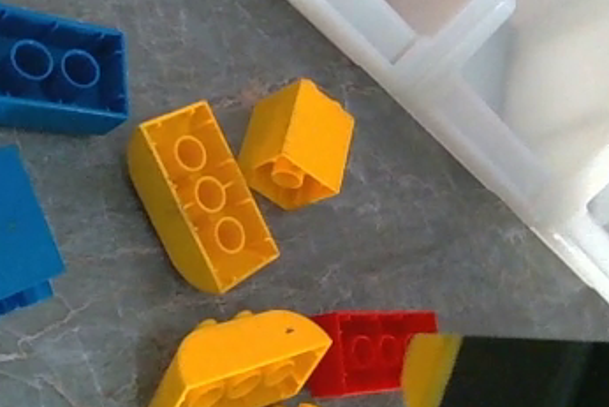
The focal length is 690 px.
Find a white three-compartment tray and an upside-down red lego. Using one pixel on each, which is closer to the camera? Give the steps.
White three-compartment tray: pixel (541, 64), depth ≈ 45.5 cm
Upside-down red lego: pixel (374, 351), depth ≈ 28.2 cm
Comparison: 28.2 < 45.5
Closer: upside-down red lego
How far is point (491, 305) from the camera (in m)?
0.385
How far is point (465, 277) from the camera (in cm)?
37.5
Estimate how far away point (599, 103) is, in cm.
39.6
